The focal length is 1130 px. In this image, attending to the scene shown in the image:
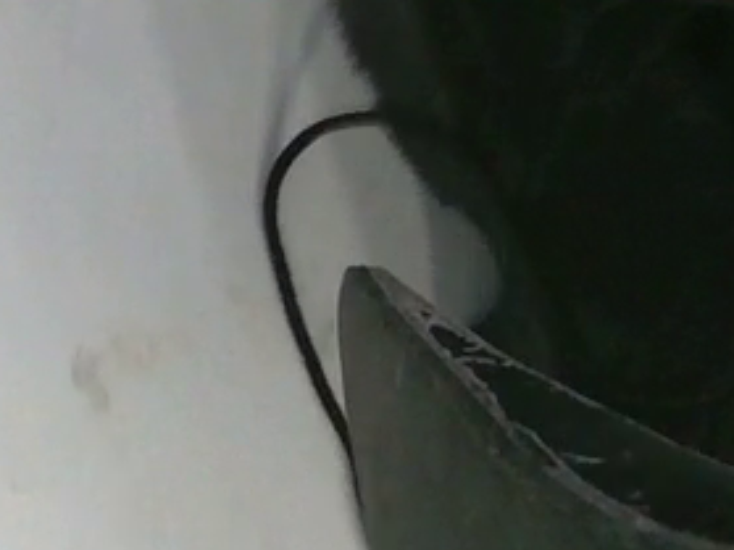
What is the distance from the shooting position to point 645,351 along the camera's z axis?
28.6 cm

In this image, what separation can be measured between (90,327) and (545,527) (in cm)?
23.0

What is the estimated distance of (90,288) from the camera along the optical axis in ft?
0.964

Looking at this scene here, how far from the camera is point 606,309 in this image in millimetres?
287

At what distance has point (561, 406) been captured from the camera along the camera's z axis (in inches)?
4.03

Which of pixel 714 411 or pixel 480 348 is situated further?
pixel 714 411

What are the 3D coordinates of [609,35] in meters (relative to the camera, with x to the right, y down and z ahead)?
(0.053, -0.054, 0.265)

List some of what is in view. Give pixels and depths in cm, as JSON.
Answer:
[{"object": "shoe", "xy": [574, 32], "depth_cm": 26.5}]

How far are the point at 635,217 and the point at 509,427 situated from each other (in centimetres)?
18.8

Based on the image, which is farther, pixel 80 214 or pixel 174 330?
pixel 174 330

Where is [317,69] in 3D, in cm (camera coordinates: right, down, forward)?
(-1.4, -5.7, 31.4)

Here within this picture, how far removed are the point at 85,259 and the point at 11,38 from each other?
0.061 metres

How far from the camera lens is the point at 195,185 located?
0.303m

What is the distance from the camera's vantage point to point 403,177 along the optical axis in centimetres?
33.6

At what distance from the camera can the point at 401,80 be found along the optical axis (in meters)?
0.303

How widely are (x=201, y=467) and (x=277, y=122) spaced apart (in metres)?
0.099

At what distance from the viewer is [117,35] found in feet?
0.927

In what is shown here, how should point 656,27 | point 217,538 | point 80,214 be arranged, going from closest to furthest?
point 656,27 < point 80,214 < point 217,538
